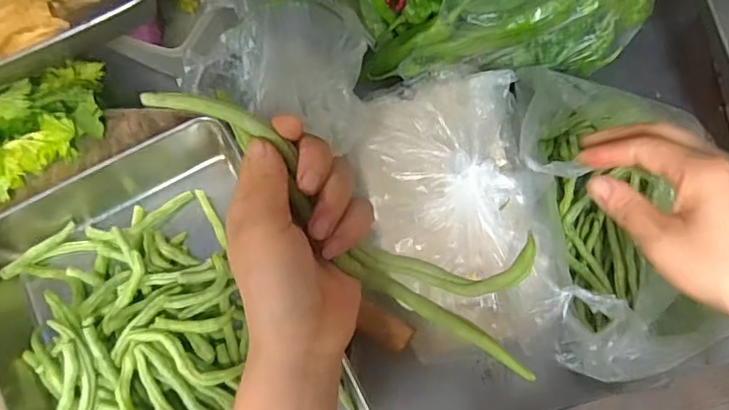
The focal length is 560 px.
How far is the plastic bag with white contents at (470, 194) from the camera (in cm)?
58.4
